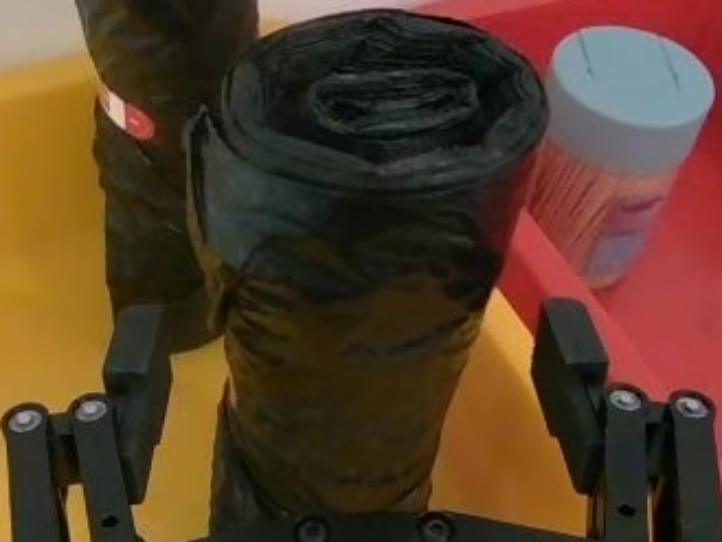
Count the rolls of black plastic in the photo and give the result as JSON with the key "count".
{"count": 2}
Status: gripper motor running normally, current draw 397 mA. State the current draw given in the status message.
397 mA
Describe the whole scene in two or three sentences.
Two rolls of black plastic, which look like garbage bags, stand in a yellow bin, with the nearer one between the jaws of a black gripper. To the right, a clear container with a pale blue-grey lid, filled with thin sticks that look like toothpicks, sits in a red bin.
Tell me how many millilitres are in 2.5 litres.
There are 2,500 millilitres in 2.5 litres.
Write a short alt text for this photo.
Gripper around a black plastic roll
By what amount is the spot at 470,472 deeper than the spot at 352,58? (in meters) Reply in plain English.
Depth difference is 0.113 metres.
